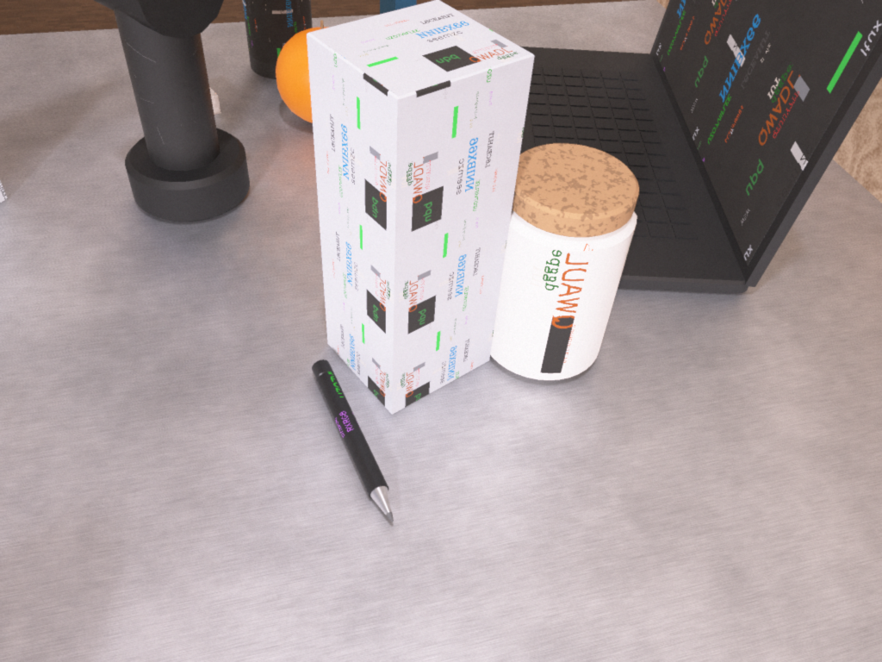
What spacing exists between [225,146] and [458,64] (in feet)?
0.986

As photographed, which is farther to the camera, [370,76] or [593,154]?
[593,154]

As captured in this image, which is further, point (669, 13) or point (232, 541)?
point (669, 13)

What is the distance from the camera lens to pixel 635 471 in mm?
432

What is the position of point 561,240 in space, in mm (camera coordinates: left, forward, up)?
(-62, 398, 47)

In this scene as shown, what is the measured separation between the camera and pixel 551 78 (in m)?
0.733

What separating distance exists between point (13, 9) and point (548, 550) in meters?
2.800

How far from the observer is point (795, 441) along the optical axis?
453 mm

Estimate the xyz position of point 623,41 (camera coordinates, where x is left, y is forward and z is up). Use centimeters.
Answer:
(-19.7, 83.1, 31.3)

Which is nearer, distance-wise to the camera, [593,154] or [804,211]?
[593,154]

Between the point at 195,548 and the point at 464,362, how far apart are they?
18.4cm

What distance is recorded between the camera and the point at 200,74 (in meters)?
0.519

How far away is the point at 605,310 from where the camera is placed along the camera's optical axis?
1.462 ft

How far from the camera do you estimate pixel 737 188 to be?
563 mm

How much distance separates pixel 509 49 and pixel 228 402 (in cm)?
25.2

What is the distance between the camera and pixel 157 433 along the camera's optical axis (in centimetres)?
43.2

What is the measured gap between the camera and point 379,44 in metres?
0.341
